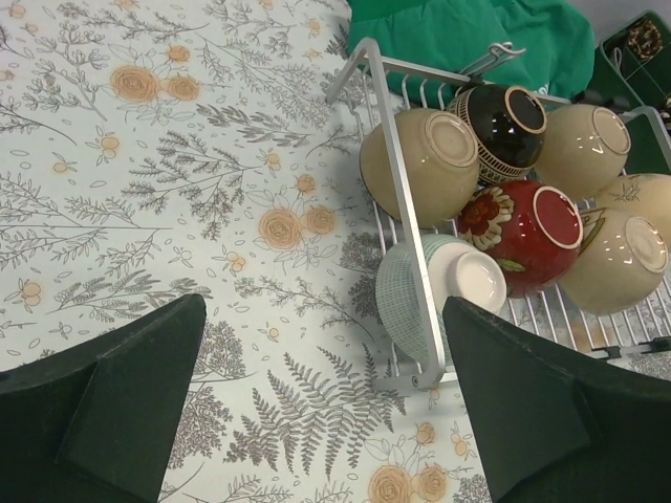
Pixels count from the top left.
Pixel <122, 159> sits 13.2 in from the camera.
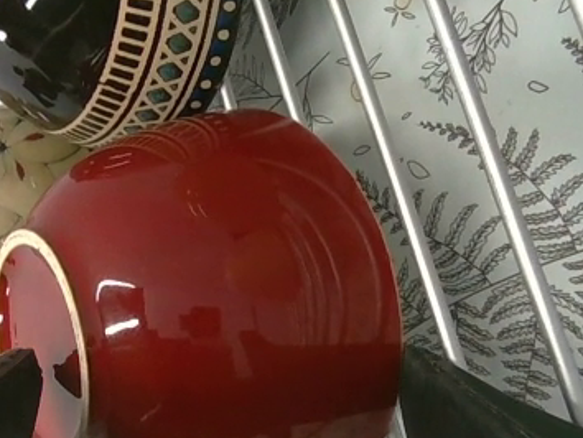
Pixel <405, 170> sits 7.7 in from the camera.
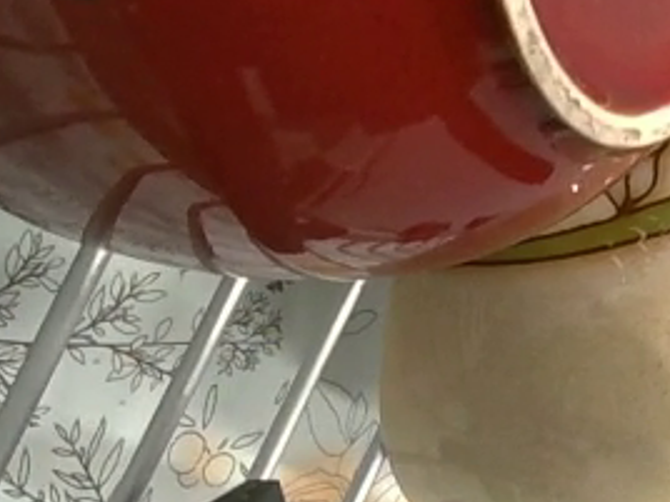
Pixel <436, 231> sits 3.9 in from the camera.
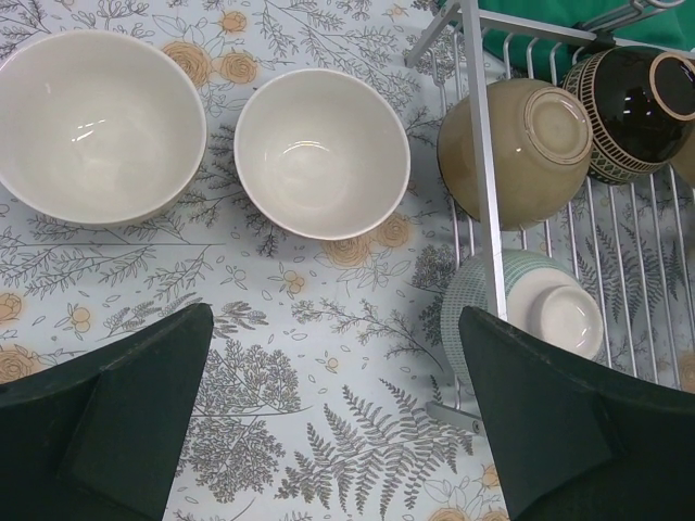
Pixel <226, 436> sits 11.4 in from the camera.
